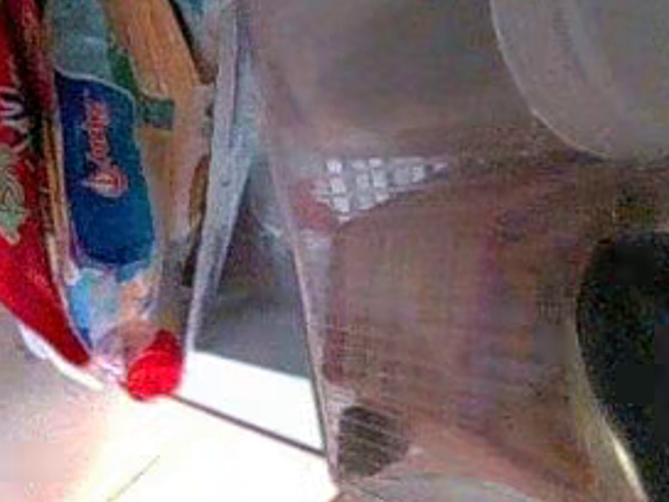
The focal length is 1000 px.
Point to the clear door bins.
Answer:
(478, 121)

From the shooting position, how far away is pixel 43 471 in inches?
27.58

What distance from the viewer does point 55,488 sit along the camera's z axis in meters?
0.707

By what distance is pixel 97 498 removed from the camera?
2.383 ft

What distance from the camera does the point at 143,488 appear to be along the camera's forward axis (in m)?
0.748

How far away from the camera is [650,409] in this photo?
9.7 centimetres
